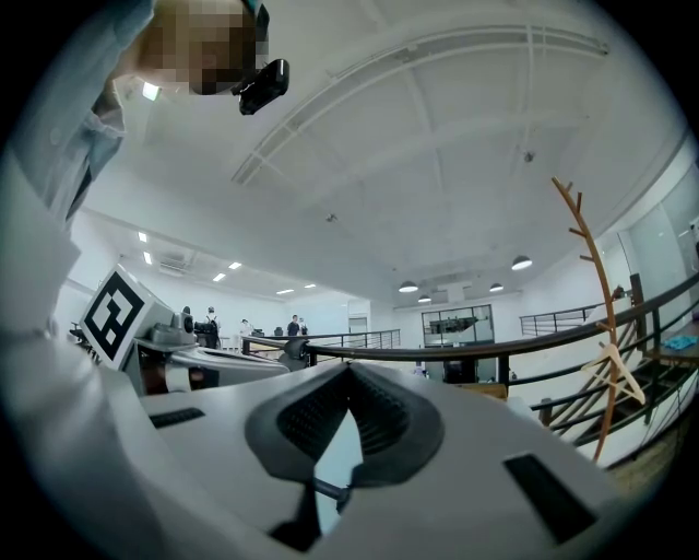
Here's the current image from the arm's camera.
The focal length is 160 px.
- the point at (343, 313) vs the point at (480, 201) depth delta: 2.75 meters
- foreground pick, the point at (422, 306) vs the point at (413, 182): The point at (413, 182)
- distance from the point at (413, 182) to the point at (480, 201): 1.74 meters
